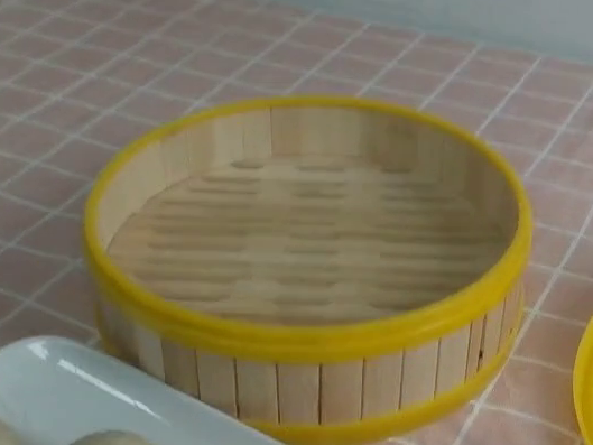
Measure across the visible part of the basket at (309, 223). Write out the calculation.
Actual size: about 19.5 cm
Edge pixels: (91, 272), (521, 272)
Apparent size = 521 - 91 = 430 px
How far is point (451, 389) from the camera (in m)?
0.460
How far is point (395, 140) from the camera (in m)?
0.581
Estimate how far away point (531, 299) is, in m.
0.537
